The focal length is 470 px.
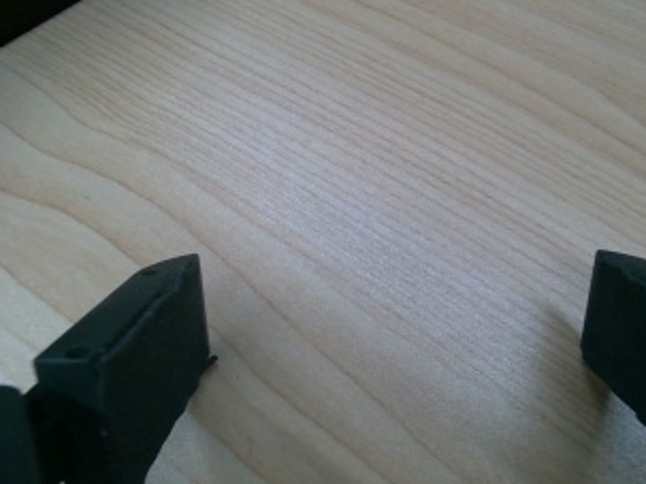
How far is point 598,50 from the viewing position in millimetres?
141

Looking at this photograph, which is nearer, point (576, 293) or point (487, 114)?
point (576, 293)

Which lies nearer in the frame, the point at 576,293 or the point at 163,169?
the point at 576,293

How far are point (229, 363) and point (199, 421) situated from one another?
0.49 inches

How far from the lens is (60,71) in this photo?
149 millimetres

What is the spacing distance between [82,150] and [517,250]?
119 mm

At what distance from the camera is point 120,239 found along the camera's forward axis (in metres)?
0.12

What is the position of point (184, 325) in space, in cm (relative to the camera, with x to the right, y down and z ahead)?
(-2.3, 1.4, 7.9)

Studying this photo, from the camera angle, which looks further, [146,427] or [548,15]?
[548,15]

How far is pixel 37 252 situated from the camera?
0.384ft

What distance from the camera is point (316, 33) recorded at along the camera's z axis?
0.496ft

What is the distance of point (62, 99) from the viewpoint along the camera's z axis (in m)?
0.14

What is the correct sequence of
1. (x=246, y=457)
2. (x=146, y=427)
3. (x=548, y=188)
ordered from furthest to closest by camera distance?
1. (x=548, y=188)
2. (x=246, y=457)
3. (x=146, y=427)

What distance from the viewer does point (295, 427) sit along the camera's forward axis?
9.3 cm

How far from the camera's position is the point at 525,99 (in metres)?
0.13

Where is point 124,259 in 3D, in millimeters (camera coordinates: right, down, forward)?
(-47, 4, 114)

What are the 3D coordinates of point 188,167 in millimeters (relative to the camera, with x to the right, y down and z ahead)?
(-36, -20, 127)

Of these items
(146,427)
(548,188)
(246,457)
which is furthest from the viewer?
(548,188)

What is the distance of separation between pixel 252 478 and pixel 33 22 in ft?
0.52

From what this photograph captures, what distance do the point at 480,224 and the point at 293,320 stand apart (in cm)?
5.1

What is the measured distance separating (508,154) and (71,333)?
109mm

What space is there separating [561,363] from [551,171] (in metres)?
0.05

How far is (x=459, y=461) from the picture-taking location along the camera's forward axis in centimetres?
8.8
